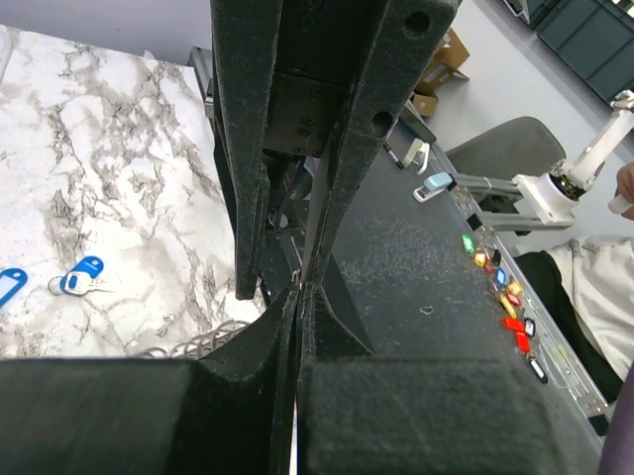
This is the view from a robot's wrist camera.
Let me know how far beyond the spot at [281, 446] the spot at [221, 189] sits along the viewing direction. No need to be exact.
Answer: 18 inches
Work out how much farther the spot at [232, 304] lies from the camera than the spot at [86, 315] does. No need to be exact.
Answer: 3 inches
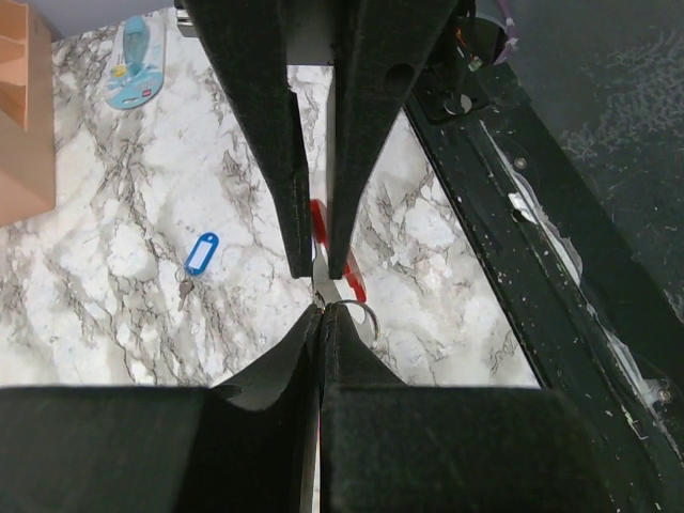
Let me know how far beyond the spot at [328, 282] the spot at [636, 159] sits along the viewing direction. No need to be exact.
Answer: 10 inches
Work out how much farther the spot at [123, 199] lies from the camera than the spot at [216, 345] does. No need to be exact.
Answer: 3 inches
